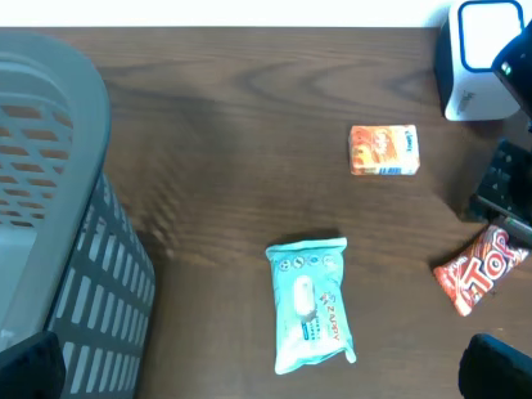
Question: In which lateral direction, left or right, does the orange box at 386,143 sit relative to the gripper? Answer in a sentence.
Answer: The orange box at 386,143 is positioned to the gripper's right.

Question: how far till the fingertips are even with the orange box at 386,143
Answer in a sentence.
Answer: For the fingertips to be even with the orange box at 386,143, the arm must advance 39 centimeters.

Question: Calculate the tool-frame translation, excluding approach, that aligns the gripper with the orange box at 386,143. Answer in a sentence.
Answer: Aligning the claw with the orange box at 386,143 in the tool frame takes 15 centimeters right and 7 centimeters down.

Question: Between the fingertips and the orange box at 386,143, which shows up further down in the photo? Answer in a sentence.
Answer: In the photo, the fingertips appear further down.

